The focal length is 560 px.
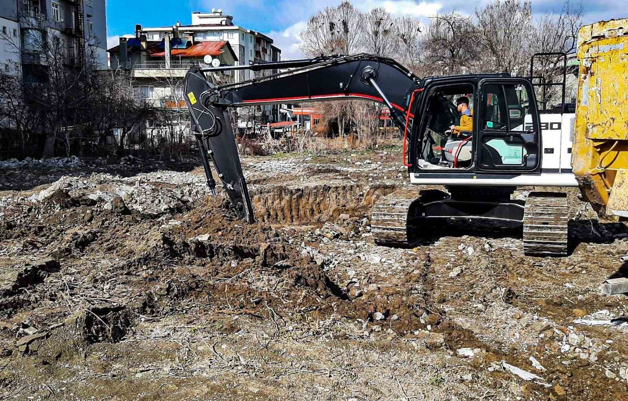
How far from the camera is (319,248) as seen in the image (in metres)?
8.23

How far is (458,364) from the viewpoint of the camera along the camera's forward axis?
14.3ft

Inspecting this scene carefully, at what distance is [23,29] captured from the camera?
1334 inches

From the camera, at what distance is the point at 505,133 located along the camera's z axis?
7.22 metres

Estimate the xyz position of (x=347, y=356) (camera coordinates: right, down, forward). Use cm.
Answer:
(27, 125, 445)

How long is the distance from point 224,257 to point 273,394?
326 cm

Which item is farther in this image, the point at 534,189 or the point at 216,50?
the point at 216,50

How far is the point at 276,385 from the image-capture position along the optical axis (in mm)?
3979

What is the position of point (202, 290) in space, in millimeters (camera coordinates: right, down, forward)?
(-1153, 932, 5754)

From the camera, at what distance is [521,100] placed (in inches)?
283

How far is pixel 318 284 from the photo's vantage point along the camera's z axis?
6086mm

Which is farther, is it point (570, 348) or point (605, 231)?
point (605, 231)

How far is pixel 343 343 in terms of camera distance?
4727mm

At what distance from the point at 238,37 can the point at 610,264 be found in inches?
2651

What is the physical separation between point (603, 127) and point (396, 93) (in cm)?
364

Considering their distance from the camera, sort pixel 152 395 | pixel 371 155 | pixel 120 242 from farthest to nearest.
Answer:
pixel 371 155 > pixel 120 242 > pixel 152 395

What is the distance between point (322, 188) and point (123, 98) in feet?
41.8

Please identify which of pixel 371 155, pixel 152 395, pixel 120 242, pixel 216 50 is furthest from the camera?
pixel 216 50

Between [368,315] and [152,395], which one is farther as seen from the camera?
[368,315]

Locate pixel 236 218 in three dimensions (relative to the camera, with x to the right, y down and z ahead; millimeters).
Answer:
(-1220, 286, 8812)

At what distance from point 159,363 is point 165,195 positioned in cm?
682

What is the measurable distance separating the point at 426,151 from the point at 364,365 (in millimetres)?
4141

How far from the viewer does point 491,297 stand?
5.99 m
